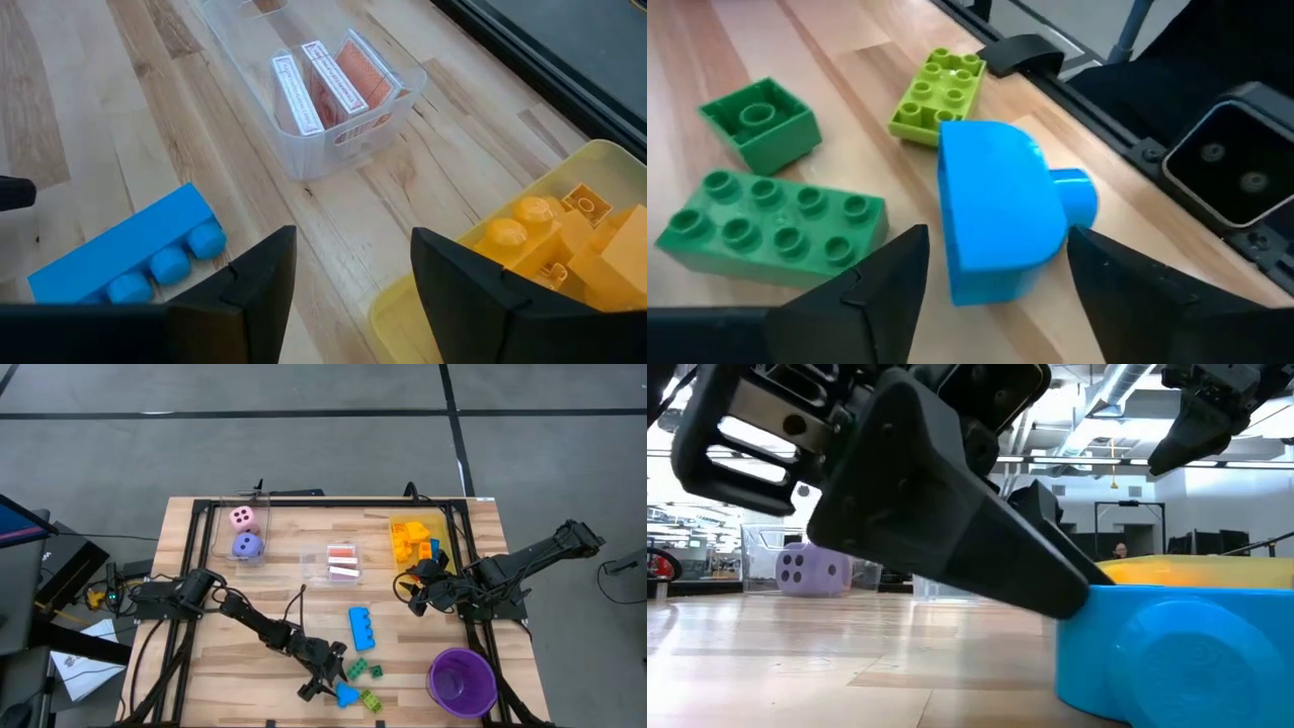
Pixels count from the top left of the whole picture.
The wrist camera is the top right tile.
Query: What gripper opening do I need for the lime brick @ (x=938, y=91)?
Result: 32 millimeters
Query: Say which is more distant from the camera: the lime brick @ (x=938, y=91) or the blue rounded brick @ (x=1000, y=213).
Result: the lime brick
